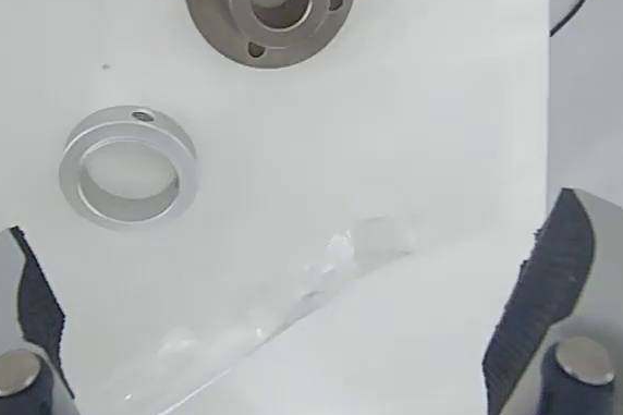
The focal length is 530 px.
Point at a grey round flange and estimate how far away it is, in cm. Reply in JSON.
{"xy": [143, 126], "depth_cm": 19.0}
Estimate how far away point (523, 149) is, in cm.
23.2
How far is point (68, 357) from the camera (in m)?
0.260
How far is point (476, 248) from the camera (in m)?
0.266
